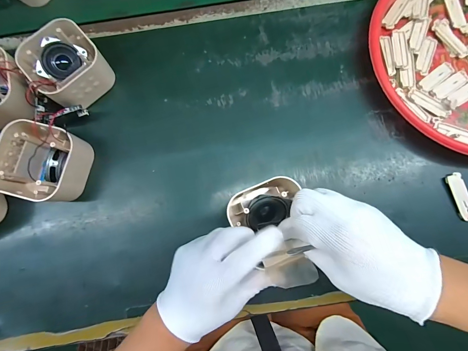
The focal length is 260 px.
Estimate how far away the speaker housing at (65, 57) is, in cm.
35.9
